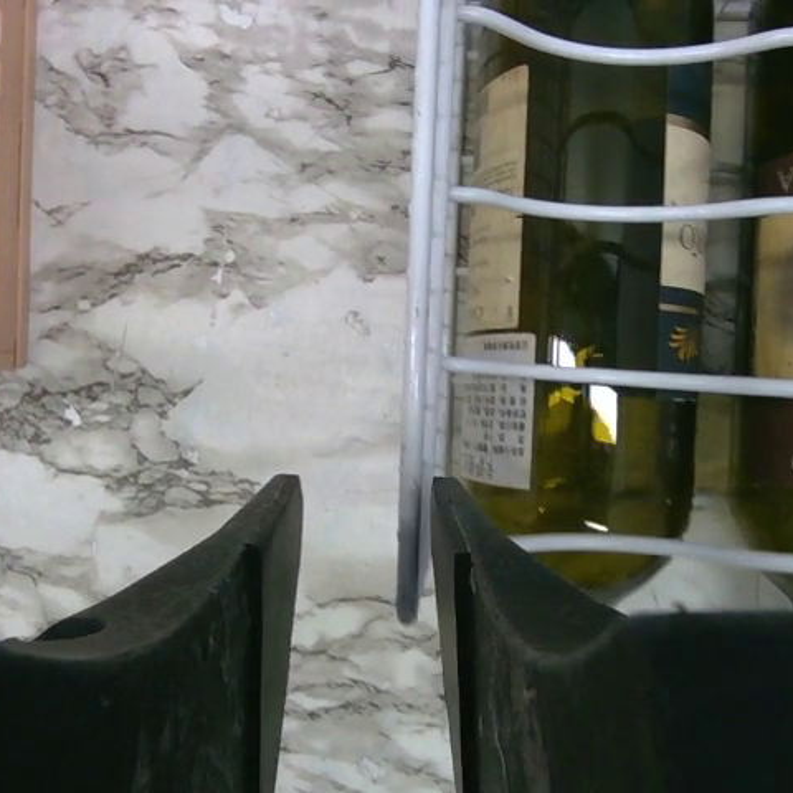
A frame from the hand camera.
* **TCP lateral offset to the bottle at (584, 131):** 60 millimetres right.
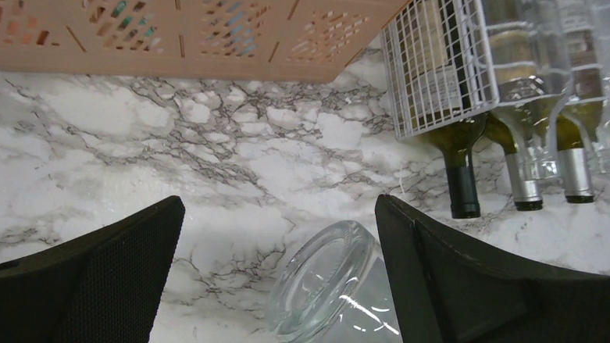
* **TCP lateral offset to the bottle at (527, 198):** 275 millimetres right.
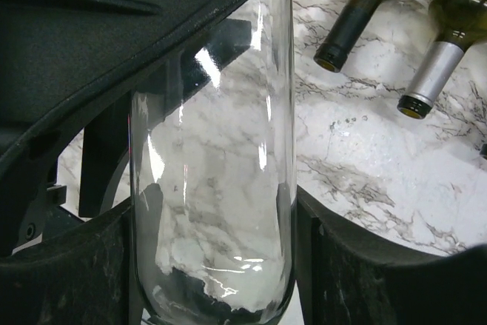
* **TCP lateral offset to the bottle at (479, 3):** 217 millimetres right.
